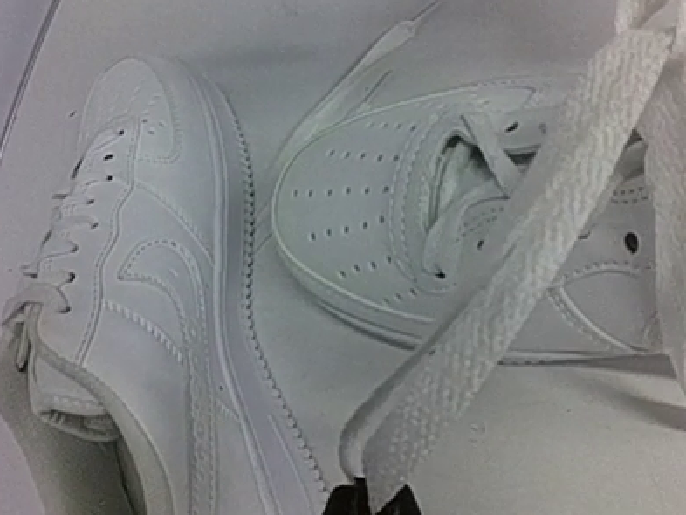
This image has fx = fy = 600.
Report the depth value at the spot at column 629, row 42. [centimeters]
7.4 centimeters.
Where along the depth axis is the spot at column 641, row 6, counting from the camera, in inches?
2.9 inches.
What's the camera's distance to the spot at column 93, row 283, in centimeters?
18.4 centimeters.
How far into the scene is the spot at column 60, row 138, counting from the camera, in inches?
15.5 inches.
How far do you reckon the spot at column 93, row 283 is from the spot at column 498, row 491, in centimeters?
15.5 centimeters.
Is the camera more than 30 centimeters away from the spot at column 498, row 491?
No.
